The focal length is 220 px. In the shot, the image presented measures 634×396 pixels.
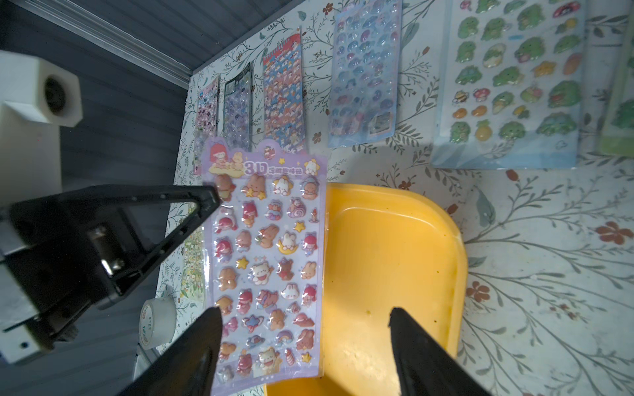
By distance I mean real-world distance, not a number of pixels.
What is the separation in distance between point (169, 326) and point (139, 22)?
0.680m

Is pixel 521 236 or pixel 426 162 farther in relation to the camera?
pixel 426 162

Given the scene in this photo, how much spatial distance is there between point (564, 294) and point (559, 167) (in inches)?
3.43

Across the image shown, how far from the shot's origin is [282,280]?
0.172m

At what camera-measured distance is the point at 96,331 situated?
1.886 feet

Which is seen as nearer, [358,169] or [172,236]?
[172,236]

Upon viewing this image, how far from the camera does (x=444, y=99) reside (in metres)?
0.227

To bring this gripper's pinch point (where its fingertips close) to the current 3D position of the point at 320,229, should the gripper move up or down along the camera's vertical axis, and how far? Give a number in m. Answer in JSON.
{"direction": "up", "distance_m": 0.025}

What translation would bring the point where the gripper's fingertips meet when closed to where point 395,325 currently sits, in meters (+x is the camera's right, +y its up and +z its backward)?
(0.037, -0.002, 0.000)

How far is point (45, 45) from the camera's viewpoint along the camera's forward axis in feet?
1.647

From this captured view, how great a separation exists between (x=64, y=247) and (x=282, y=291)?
130 millimetres

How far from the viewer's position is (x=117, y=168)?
1.974ft

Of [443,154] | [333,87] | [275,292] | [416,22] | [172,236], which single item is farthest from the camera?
[333,87]

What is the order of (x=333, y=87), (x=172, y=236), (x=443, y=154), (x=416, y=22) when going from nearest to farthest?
1. (x=172, y=236)
2. (x=443, y=154)
3. (x=416, y=22)
4. (x=333, y=87)

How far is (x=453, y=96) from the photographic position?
222 mm

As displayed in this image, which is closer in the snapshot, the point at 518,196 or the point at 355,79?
the point at 518,196

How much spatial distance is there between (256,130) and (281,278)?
317mm

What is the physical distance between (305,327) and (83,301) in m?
0.142

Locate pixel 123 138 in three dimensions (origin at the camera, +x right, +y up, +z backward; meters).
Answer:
(-0.504, 0.142, -0.610)

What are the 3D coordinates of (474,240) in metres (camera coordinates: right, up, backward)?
(0.148, -0.038, -0.197)

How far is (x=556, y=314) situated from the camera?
16.2cm

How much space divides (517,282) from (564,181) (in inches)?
3.11

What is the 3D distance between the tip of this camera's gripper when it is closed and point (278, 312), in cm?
8.8

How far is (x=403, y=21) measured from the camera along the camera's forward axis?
26.6 centimetres

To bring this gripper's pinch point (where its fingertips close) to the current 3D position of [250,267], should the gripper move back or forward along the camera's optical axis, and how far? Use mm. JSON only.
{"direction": "forward", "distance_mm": 70}

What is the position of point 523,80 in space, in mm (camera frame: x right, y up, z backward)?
(186, 91, -190)

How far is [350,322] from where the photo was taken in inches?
9.75
